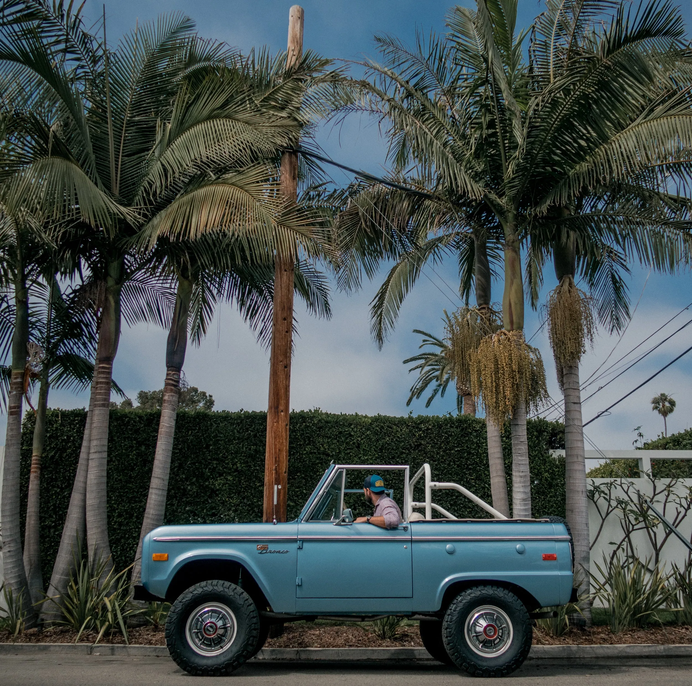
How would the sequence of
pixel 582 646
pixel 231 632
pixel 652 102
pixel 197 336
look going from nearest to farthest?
pixel 231 632 → pixel 582 646 → pixel 652 102 → pixel 197 336

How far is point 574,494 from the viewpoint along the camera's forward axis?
974 cm

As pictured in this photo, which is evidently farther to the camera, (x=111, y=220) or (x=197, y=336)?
(x=197, y=336)

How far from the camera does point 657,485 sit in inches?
443

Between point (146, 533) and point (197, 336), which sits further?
point (197, 336)

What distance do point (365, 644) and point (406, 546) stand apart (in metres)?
2.23

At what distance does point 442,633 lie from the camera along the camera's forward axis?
652 cm

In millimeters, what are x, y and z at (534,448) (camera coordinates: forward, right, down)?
(11586, 3137, 1766)

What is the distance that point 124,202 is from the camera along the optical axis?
33.4 ft

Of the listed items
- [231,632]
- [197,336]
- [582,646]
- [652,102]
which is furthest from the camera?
[197,336]

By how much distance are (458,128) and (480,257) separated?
6.56 ft

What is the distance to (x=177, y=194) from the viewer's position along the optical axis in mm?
10227

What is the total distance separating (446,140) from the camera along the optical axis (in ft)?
34.4

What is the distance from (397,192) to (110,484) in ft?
21.3

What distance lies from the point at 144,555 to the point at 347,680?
7.27 ft

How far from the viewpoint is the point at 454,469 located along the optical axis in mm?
11398

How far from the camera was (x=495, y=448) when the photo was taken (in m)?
10.1

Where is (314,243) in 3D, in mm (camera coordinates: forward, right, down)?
(8898, -399, -1275)

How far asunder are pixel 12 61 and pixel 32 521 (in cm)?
643

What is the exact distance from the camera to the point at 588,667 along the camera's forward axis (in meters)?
7.55

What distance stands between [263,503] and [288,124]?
524 cm

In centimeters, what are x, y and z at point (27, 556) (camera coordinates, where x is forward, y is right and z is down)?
(1006, -462, 309)

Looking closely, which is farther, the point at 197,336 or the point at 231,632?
the point at 197,336
